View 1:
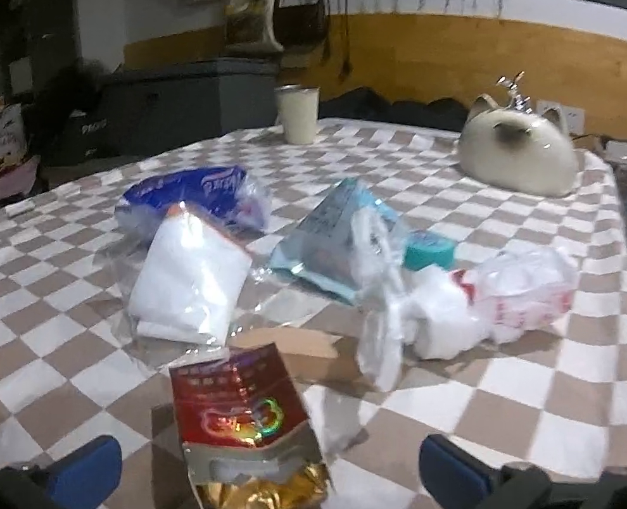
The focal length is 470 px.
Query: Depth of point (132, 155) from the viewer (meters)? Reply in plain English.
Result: The camera's distance to point (132, 155) comes out to 1.855 meters.
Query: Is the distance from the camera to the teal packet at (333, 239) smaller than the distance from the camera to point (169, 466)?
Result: no
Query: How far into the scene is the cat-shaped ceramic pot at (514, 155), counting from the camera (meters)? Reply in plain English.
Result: The distance between the lens and the cat-shaped ceramic pot at (514, 155) is 0.558 meters.
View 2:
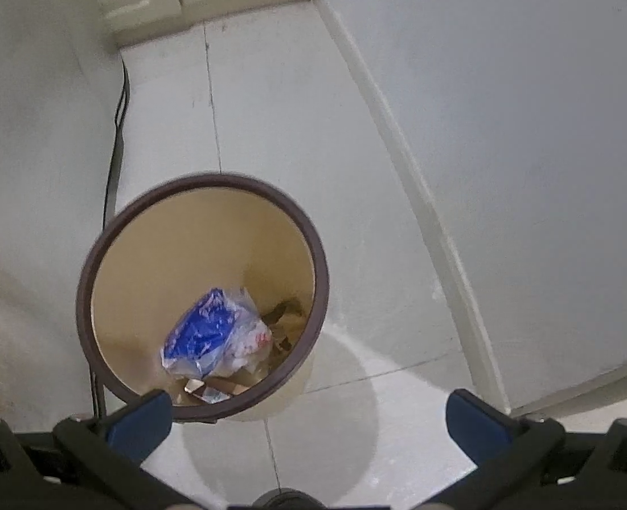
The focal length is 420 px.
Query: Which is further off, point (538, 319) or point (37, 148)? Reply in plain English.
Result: Of the pair point (538, 319) and point (37, 148), the one farther out is point (37, 148).
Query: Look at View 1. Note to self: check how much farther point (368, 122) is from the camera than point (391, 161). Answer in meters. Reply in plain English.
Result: Depth-wise, point (368, 122) exceeds point (391, 161) by 0.283 meters.
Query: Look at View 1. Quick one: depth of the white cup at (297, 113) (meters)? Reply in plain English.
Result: From where the picture was taken, the white cup at (297, 113) is about 0.794 meters away.
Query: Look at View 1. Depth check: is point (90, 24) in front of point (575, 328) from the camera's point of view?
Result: no
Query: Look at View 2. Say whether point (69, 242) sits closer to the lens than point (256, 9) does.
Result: yes
